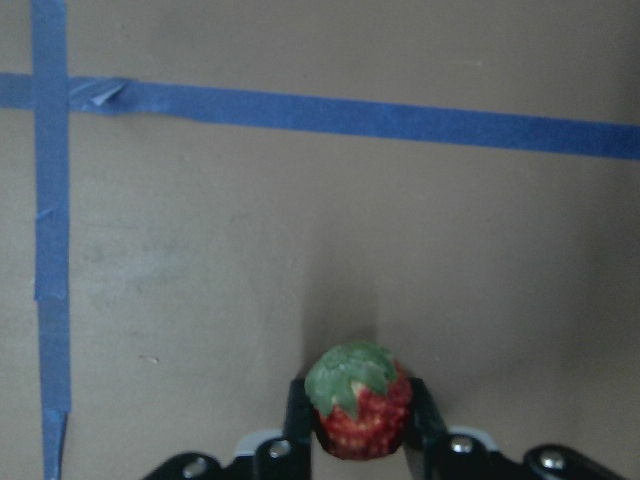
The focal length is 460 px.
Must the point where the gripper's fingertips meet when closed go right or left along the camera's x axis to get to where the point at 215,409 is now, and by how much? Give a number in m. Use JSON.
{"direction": "left", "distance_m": 0.047}

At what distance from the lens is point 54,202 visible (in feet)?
0.460

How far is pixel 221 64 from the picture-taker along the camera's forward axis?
0.132 meters

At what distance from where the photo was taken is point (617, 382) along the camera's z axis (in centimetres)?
15.2

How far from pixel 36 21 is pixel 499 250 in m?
0.150

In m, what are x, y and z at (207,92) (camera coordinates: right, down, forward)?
(-0.033, -0.043, 0.134)

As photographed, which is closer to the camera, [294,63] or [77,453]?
[294,63]

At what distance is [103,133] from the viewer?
5.36 inches

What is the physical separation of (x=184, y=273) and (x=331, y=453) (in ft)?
0.226

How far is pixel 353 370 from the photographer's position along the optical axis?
0.432 feet

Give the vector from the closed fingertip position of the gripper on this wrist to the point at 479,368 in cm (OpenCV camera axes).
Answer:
(3.9, -1.6, -0.9)

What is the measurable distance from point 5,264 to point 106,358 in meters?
0.043

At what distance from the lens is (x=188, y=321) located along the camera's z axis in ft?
0.485

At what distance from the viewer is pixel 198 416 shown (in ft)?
0.507

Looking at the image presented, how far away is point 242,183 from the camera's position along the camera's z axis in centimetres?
13.9

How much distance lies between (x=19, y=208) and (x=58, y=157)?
0.81 inches

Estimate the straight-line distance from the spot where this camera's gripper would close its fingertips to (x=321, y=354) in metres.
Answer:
0.026

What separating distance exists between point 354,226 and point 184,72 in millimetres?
66

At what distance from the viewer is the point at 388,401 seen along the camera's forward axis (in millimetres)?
129

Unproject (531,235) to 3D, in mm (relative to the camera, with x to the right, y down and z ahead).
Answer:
(64, -2, 142)

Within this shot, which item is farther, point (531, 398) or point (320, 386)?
point (531, 398)

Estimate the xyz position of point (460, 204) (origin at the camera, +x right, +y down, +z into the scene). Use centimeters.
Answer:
(4.2, -1.1, 14.1)

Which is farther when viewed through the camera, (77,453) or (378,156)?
(77,453)

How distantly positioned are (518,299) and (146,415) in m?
0.127
